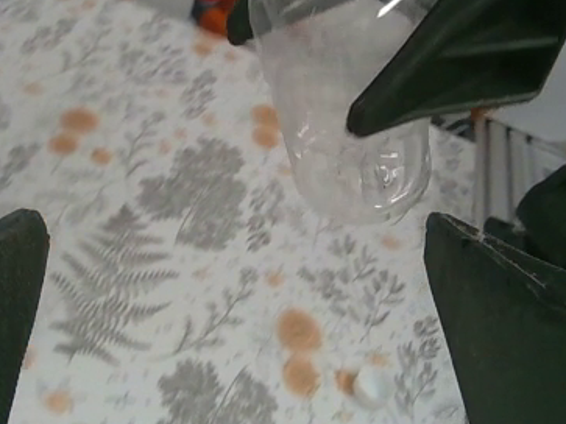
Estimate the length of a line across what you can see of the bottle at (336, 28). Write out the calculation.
Actual size ≈ 5.2 cm
Endpoints: (251, 23), (408, 33)
Apparent size = √((408 - 251)² + (33 - 23)²) = 157 px
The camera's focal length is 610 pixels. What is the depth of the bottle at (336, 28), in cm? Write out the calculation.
Depth = focal length × actual size / apparent size = 610 × 5.2 / 157 = 20.2 cm
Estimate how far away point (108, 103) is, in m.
0.666
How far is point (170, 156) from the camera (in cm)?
62.7
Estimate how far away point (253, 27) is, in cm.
21.3
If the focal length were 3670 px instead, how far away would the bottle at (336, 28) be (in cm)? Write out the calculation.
Depth = focal length × actual size / apparent size = 3670 × 5.2 / 157 = 121.6 cm
